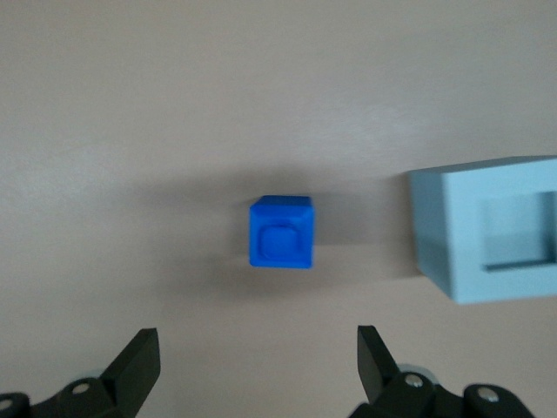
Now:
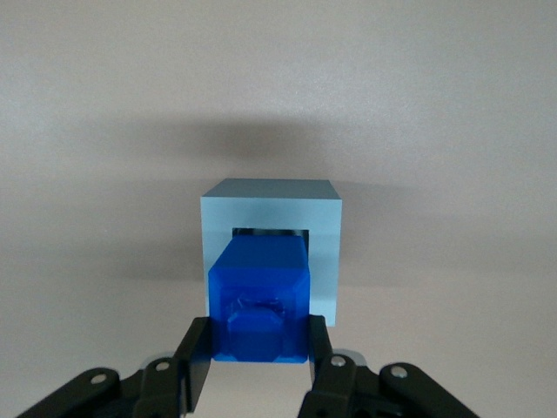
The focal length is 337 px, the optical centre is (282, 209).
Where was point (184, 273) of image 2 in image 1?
[374, 274]
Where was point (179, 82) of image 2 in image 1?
[360, 85]
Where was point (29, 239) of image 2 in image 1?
[215, 260]
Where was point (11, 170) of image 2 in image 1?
[198, 194]
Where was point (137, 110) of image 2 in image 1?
[321, 117]
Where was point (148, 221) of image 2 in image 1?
[336, 226]
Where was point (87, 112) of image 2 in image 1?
[271, 127]
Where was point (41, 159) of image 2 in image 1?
[227, 179]
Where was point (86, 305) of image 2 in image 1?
[274, 322]
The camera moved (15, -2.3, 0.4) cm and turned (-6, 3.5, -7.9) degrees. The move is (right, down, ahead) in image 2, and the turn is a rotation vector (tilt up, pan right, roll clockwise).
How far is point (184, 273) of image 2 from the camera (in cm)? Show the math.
Same point in image 1: (374, 274)
Lens distortion: small
Without the rotation = (374, 274) rotated by (6, -3.5, 7.9) degrees = (344, 248)
Shift in x = 344 - 184 = 160 px
Pixels from centre = 344 - 282 = 62 px
Depth = (focal length · move right - pixels from centre · move ahead) / shift = (337 · 15 - 62 · 0.4) / 160 = (5055 - 24.8) / 160 = 5030.2 / 160 = 31.4 cm
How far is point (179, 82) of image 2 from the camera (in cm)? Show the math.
Same point in image 1: (360, 85)
Lens distortion: small
Without the rotation = (360, 85) rotated by (6, -3.5, 7.9) degrees = (361, 56)
Shift in x = 361 - 179 = 182 px
Pixels from centre = 361 - 282 = 79 px
Depth = (focal length · move right - pixels from centre · move ahead) / shift = (337 · 15 - 79 · 0.4) / 182 = (5055 - 31.6) / 182 = 5023.4 / 182 = 27.6 cm
